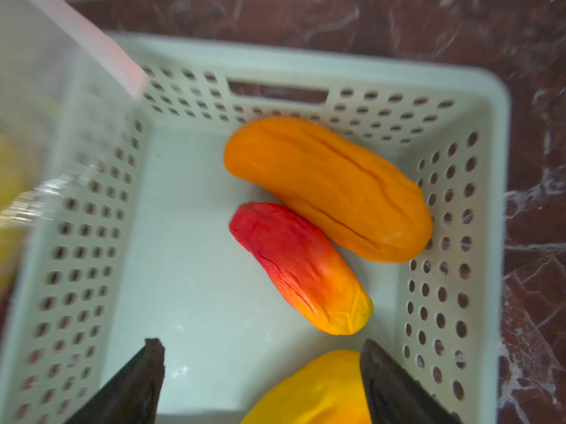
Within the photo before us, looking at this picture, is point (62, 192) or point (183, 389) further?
point (183, 389)

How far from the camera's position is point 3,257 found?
0.516 feet

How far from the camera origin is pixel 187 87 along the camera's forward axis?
171mm

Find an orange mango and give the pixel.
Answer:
(328,187)

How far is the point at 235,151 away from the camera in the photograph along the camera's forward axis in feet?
0.57

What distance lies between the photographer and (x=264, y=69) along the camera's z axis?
5.81 inches

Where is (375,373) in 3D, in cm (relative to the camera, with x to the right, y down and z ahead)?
(3.2, 5.2, 8.6)

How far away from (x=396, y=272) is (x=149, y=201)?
0.710 ft

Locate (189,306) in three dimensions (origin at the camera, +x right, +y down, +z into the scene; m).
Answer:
(-0.080, 0.075, 0.195)

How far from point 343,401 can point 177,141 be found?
22.5 centimetres

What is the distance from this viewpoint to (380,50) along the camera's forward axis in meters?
0.23

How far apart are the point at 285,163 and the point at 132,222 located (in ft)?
0.47

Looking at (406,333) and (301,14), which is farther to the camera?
(301,14)

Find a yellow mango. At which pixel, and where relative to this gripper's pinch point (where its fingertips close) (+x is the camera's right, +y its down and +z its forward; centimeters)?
(320, 389), offset (3.2, 5.4, 6.0)

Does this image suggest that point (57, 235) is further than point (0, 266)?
No

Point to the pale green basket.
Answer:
[293,55]

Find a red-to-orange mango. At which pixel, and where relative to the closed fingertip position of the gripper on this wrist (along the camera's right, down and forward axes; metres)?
[298,268], offset (0.019, -0.015, 0.070)

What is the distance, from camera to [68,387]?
15.4 centimetres

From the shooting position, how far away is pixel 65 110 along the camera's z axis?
130mm

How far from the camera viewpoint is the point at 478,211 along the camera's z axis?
14.5cm

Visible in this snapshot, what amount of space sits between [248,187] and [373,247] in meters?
0.11
